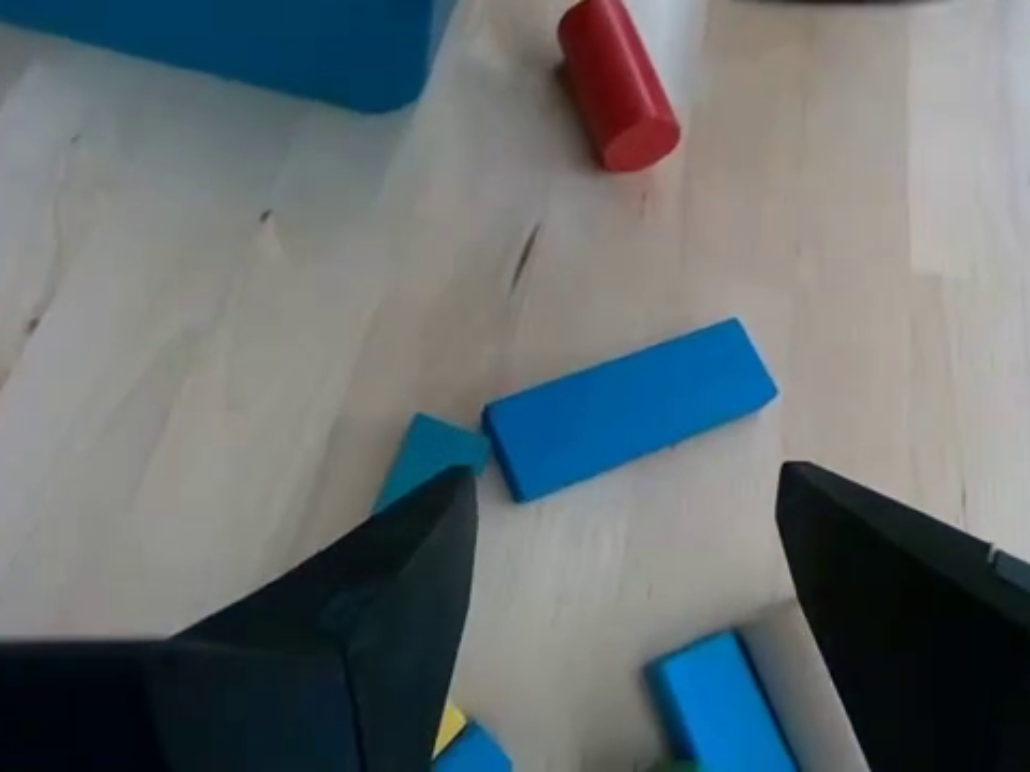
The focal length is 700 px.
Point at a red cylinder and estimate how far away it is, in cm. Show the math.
Location: (625, 110)
Edge pixels: (575, 101), (653, 66)
Apparent size = √((653 − 575)² + (101 − 66)²) = 85 px
Physical size ≈ 3.1 cm
Distance from the camera = focal length × physical size ÷ apparent size = 700 × 3.1 ÷ 85 = 25.5 cm
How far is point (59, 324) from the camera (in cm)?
21.0
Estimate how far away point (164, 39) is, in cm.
24.1
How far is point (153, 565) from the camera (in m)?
0.189
